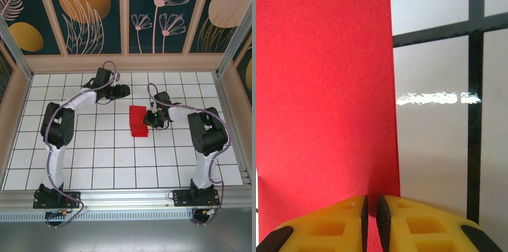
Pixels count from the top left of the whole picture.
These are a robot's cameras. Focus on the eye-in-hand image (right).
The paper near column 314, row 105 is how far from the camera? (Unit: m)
0.096 metres.
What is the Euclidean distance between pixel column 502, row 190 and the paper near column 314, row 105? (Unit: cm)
8.1 centimetres.
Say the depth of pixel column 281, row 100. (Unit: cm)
10.7 centimetres.
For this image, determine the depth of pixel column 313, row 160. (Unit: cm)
10.6 centimetres.
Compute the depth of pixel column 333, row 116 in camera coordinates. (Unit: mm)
92 millimetres.
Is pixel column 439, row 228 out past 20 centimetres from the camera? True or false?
False.
